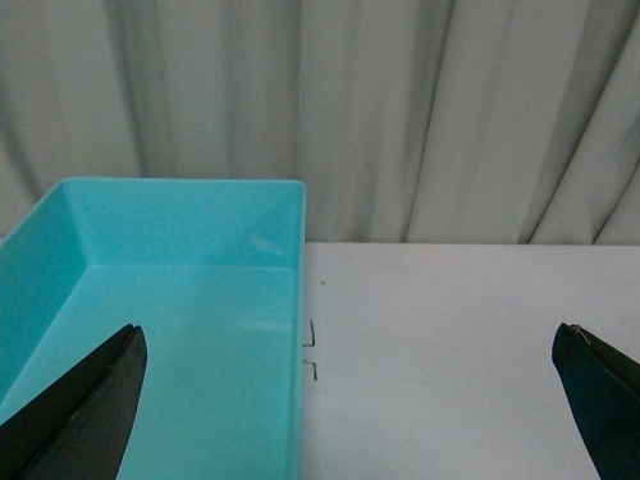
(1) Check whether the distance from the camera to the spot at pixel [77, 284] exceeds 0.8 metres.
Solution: nope
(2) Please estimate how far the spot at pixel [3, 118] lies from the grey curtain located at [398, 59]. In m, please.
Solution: 0.399
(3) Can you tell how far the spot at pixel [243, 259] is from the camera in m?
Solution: 0.535
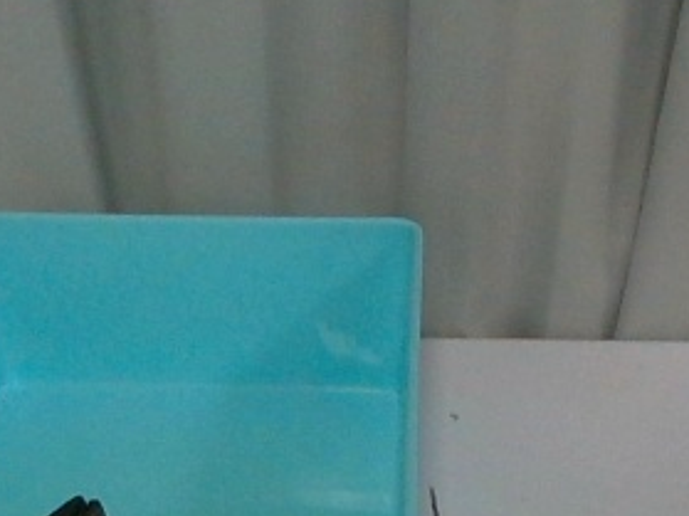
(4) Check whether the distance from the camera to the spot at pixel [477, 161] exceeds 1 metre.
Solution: nope
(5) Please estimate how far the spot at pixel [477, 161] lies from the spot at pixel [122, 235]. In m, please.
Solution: 0.189
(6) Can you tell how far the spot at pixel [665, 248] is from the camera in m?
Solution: 0.545
